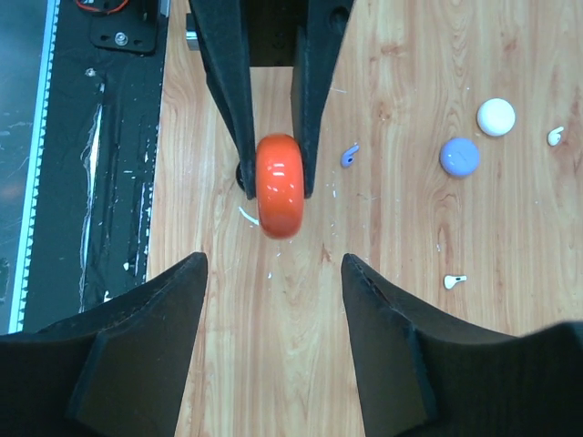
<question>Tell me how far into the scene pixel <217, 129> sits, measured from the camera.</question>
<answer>approx. 417 millimeters</answer>
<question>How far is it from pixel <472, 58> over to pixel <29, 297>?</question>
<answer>approx. 617 millimeters</answer>
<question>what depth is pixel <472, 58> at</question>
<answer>approx. 485 millimeters</answer>
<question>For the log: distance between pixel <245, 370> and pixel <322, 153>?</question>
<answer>approx. 270 millimeters</answer>
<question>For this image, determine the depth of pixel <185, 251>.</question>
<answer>approx. 399 millimeters</answer>
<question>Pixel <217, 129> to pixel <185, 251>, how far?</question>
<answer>approx. 147 millimeters</answer>
